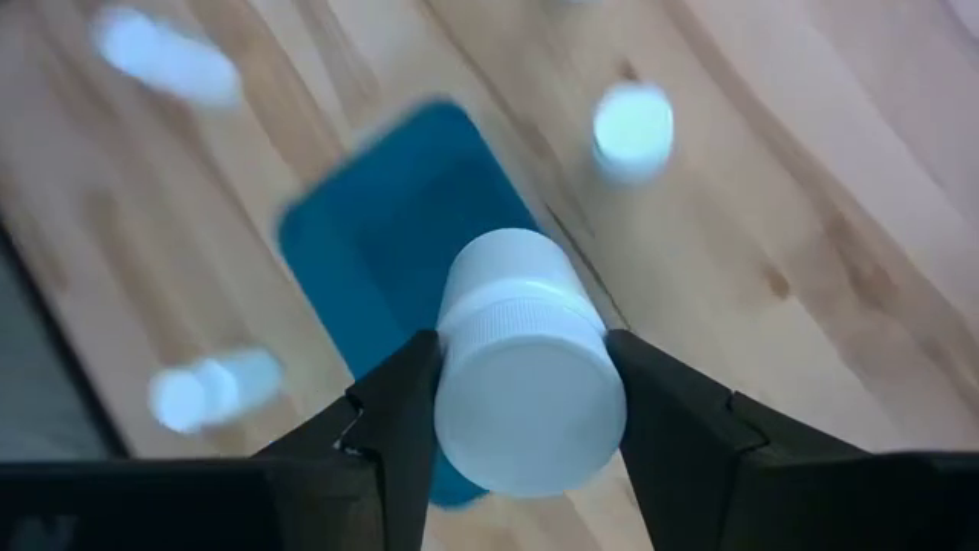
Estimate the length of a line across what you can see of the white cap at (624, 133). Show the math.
Physical span ≈ 3.5 cm
Opposite edges: (594, 133), (673, 133)
Span in pixels = 673 − 594 = 79 px
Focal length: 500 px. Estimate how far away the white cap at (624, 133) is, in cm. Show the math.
Depth = focal length × physical span / span in pixels = 500 × 3.5 / 79 = 22.2 cm
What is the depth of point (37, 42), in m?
0.387
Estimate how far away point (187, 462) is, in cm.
3.6
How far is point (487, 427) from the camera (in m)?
0.094
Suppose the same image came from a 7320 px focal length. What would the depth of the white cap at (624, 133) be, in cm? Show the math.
Depth = focal length × physical span / span in pixels = 7320 × 3.5 / 79 = 324.3 cm
